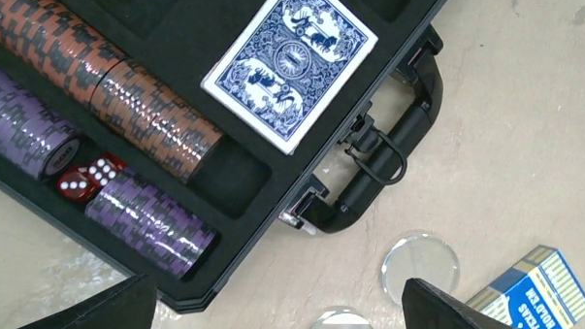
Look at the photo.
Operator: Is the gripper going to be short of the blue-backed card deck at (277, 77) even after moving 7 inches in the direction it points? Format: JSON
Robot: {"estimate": false}
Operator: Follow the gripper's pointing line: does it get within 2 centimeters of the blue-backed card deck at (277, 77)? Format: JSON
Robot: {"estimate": true}
